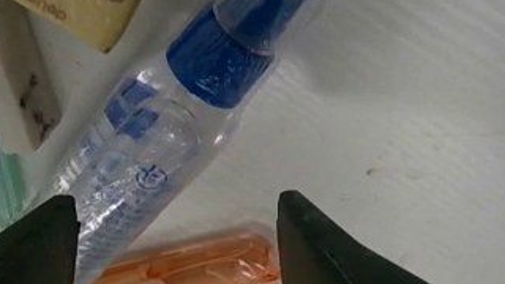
[request] With sorted(objs, key=lambda o: -o.x), would the white eraser appear before or after a detection at the image's centre column?
[reply] After
[request] In the camera image, which one lacks the other on its right side: the white eraser or the blue cap at (218, 59)?
[reply] The blue cap
